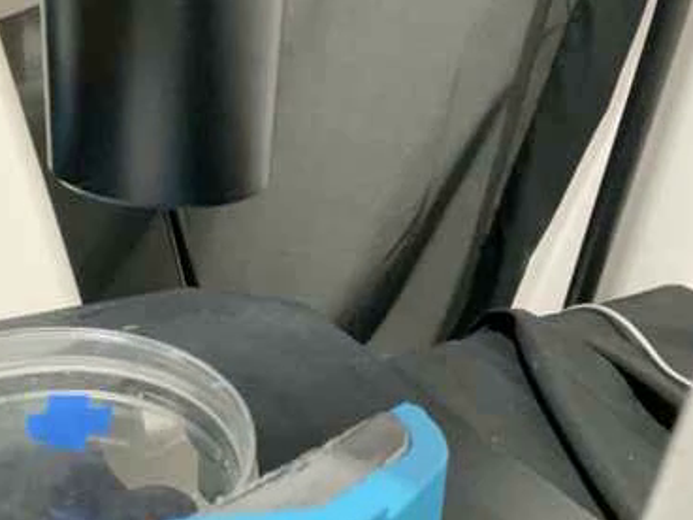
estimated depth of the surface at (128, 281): 891 millimetres
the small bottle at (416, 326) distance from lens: Can't see any small bottle
